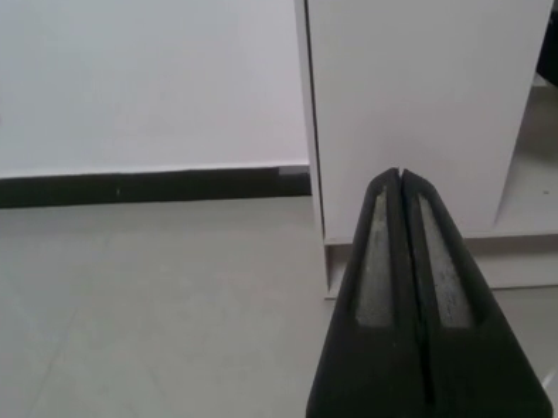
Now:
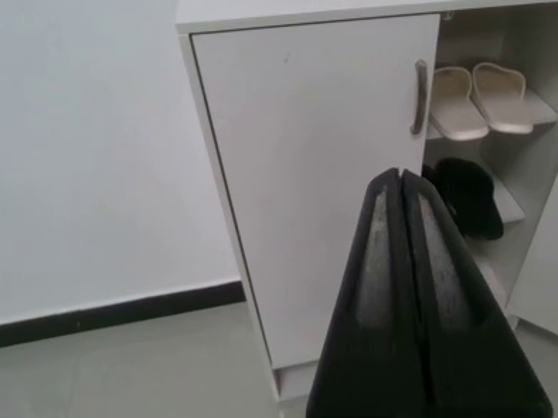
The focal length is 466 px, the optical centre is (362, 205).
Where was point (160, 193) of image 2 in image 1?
[219, 20]
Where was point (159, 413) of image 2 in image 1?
[187, 293]
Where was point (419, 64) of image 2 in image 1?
out of view
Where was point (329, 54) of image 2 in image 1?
out of view
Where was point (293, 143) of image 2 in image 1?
out of view
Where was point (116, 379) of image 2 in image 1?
[147, 253]
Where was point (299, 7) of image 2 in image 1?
out of view
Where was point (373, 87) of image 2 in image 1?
out of view
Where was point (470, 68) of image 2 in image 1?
out of view
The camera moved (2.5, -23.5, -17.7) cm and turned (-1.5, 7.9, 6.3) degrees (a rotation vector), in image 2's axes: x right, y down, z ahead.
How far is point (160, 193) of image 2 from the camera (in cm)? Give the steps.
In image 1: (219, 20)
Lens distortion: small
With the camera's turn undone = (219, 20) rotated by (1.5, -7.9, -6.3) degrees = (121, 16)
Parallax in y = 16 - 193 = -177 px
Pixels from centre = 16 - 205 = -189 px
Depth = (focal length * move down - pixels from centre * move ahead) / parallax = (466 * (-23.5) - (-189) * (-17.7)) / (-177) = (-10951 - 3345.3) / (-177) = -14296.3 / (-177) = 80.8 cm
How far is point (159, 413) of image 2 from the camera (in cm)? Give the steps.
In image 1: (187, 293)
Lens distortion: small
With the camera's turn undone = (187, 293) rotated by (1.5, -7.9, -6.3) degrees = (122, 309)
Parallax in y = 309 - 413 = -104 px
Pixels from centre = 309 - 205 = 104 px
Depth = (focal length * move down - pixels from centre * move ahead) / parallax = (466 * (-23.5) - 104 * (-17.7)) / (-104) = (-10951 - (-1840.8)) / (-104) = -9110.2 / (-104) = 87.6 cm
